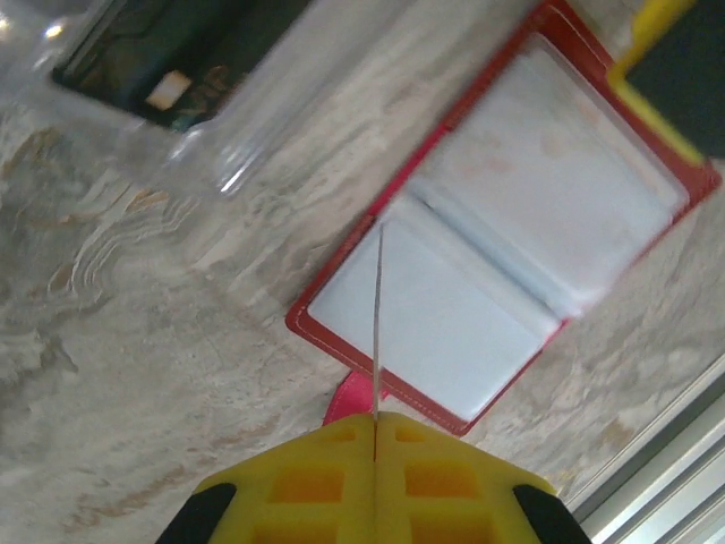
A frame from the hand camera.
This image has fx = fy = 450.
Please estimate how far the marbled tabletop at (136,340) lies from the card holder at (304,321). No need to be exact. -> ~3 inches.
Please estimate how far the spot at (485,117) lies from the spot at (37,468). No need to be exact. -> ~10 inches.
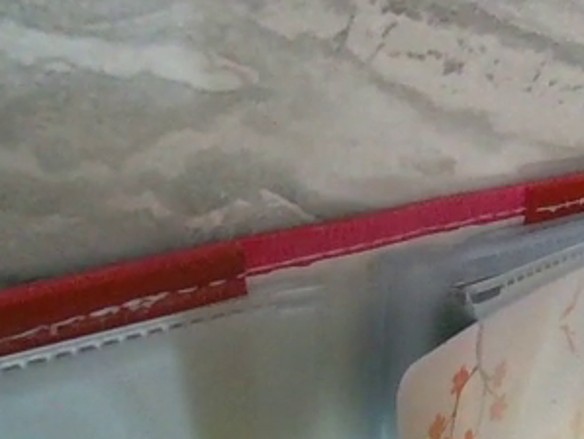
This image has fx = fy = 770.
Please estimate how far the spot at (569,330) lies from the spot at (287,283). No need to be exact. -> ~2 inches.
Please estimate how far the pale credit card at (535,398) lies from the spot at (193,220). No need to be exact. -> ~2 inches.
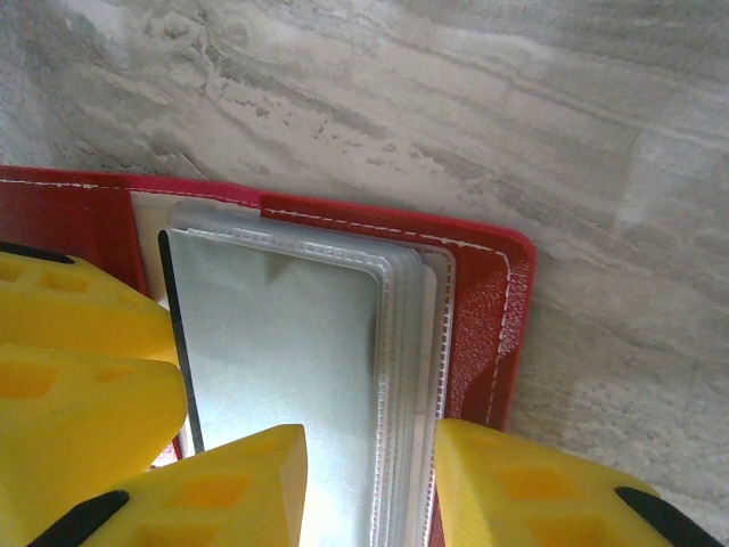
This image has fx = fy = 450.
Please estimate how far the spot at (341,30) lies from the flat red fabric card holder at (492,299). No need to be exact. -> ~2 inches.
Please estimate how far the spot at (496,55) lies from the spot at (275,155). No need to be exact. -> ~2 inches.
